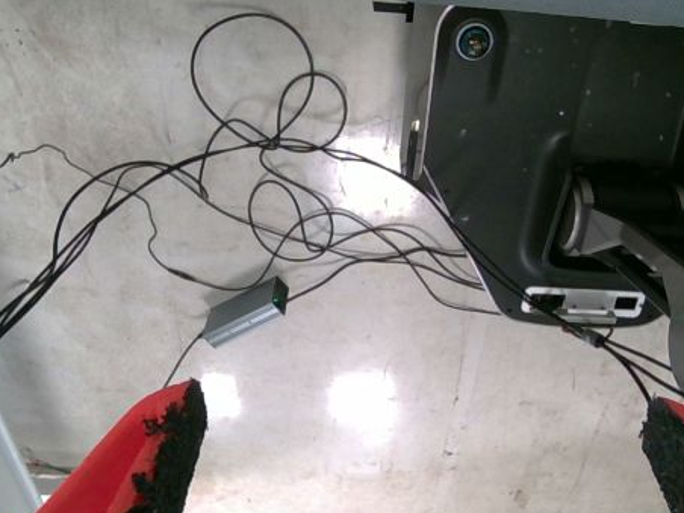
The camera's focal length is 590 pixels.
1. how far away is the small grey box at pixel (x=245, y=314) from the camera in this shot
1.337 meters.
